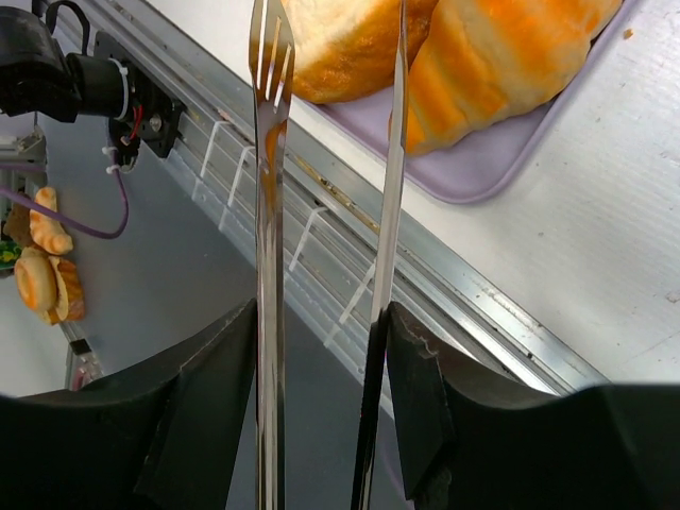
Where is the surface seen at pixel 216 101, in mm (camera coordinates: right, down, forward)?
(-121, -156, 404)

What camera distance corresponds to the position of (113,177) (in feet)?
1.832

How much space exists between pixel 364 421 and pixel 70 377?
830 mm

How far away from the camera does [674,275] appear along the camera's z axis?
195 mm

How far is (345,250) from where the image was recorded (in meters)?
0.328

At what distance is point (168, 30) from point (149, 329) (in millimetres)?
370

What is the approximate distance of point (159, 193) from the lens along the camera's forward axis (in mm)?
488

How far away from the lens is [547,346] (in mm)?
242

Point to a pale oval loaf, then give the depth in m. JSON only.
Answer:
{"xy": [340, 43], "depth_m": 0.227}

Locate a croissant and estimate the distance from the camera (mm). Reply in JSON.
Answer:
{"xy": [499, 64], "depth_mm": 188}

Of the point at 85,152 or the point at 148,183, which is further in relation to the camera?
the point at 85,152

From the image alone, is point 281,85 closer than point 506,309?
Yes

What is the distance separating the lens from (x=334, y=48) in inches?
9.07

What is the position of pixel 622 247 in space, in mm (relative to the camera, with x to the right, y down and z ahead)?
(142, -7, 207)

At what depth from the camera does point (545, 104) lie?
0.705ft

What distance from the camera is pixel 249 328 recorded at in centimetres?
12.9

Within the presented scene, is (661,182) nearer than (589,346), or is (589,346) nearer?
(661,182)

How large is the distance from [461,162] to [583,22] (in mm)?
90

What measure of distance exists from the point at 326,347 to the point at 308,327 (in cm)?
2.5
